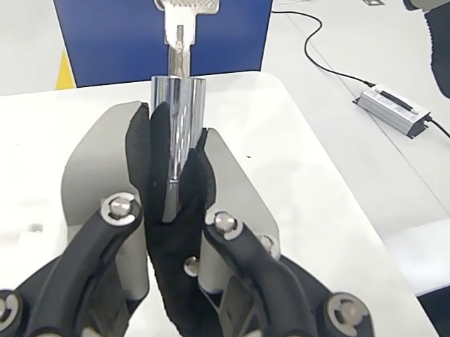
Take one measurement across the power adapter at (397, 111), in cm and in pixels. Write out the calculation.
Physical span ≈ 28.5 cm
Edge pixels: (364, 90), (425, 128)
Span in pixels = √((425 − 364)² + (128 − 90)²) = 72 px
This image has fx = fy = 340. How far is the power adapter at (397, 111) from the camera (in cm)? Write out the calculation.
Depth = focal length × physical span / span in pixels = 340 × 28.5 / 72 = 134.6 cm
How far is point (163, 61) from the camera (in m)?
0.686
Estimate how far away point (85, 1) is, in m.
0.601
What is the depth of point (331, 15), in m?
2.161
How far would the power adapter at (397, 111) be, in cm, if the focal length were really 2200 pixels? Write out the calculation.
Depth = focal length × physical span / span in pixels = 2200 × 28.5 / 72 = 870.8 cm
